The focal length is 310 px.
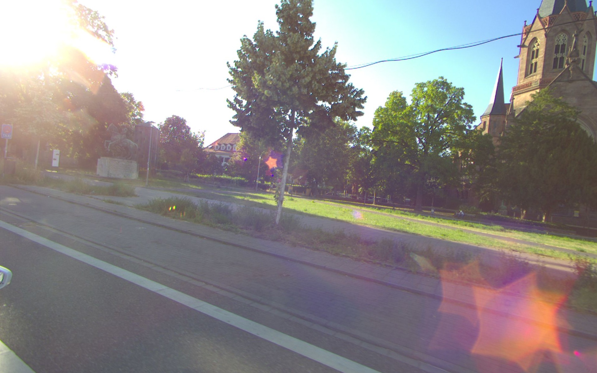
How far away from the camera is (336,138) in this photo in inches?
1837

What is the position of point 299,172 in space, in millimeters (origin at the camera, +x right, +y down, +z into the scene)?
(-40, -3043, 44076)

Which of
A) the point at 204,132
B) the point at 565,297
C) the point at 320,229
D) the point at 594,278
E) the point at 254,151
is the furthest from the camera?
the point at 204,132

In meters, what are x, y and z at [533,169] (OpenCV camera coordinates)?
(23.65, -2.43, 31.02)

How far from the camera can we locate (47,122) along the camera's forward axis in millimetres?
16250

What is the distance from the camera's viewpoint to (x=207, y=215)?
11330 millimetres

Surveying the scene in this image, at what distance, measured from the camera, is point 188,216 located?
32.3 feet

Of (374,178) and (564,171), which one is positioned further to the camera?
(374,178)

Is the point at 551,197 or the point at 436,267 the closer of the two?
the point at 436,267

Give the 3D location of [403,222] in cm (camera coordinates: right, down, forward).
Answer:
(603, 157, 1789)

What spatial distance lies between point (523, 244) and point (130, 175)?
3067 cm

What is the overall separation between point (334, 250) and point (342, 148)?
37.5 metres

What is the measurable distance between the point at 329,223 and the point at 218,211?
4.56 meters

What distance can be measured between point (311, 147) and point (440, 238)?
21.6ft

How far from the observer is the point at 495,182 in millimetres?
34330

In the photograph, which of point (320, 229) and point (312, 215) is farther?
point (312, 215)

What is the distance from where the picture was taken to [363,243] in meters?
8.92

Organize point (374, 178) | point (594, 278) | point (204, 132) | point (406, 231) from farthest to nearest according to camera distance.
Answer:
1. point (204, 132)
2. point (374, 178)
3. point (406, 231)
4. point (594, 278)

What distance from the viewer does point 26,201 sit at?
408 inches

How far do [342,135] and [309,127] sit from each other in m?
36.9

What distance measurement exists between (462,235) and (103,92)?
35275 mm

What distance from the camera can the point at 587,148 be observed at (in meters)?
30.2

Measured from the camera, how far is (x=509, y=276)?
6369 mm
